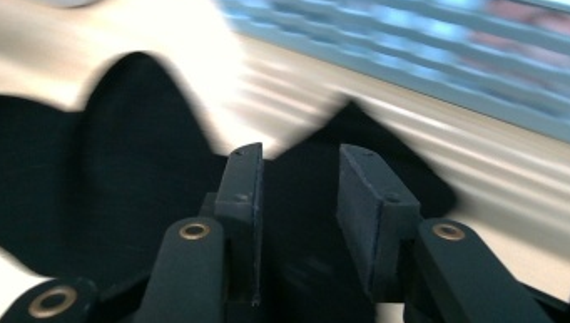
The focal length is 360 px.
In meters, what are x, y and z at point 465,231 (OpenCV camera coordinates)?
(0.035, 0.014, 0.072)

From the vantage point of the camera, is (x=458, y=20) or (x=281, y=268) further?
(x=281, y=268)

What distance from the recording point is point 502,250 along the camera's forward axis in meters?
0.149

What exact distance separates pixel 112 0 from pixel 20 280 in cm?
16.5

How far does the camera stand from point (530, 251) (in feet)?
0.484

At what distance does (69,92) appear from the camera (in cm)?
20.3

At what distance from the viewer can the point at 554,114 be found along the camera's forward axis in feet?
0.451

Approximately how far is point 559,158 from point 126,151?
0.198 metres

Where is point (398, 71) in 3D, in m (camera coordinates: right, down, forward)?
(0.048, -0.039, 0.156)

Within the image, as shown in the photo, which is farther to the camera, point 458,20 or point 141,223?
point 141,223

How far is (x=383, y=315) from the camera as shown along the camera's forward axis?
0.150 m

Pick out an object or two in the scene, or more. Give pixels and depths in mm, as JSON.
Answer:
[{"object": "dark sock", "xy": [107, 178], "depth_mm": 183}]

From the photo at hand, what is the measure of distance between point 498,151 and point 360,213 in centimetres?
10.4

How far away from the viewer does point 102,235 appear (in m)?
0.176

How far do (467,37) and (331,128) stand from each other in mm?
71

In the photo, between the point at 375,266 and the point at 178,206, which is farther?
the point at 178,206

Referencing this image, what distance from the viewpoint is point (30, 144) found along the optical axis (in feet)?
0.637

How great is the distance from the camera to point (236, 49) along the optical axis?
19.1cm
